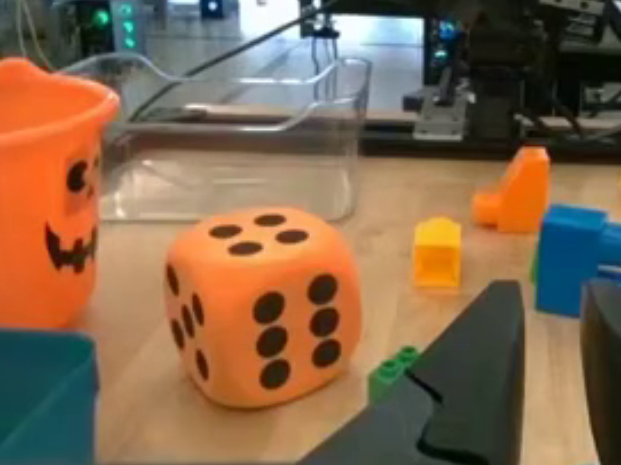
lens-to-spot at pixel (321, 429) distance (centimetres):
37.7
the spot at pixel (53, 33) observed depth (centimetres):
478.3
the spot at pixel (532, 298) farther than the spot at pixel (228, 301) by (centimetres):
11.0
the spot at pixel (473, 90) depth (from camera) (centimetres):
74.6
